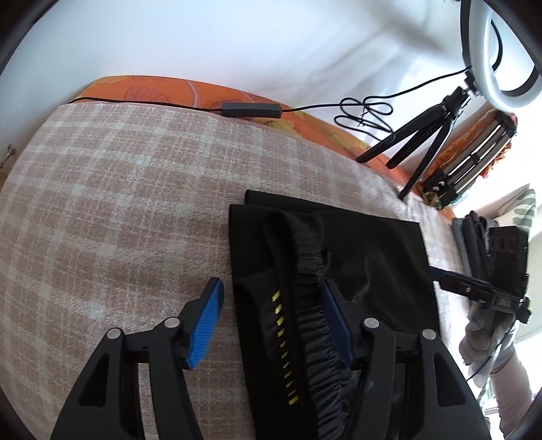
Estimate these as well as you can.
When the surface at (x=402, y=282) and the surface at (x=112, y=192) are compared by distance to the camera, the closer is the surface at (x=112, y=192).
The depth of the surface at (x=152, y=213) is 13 cm.
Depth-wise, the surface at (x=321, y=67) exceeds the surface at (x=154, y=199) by 9 cm.
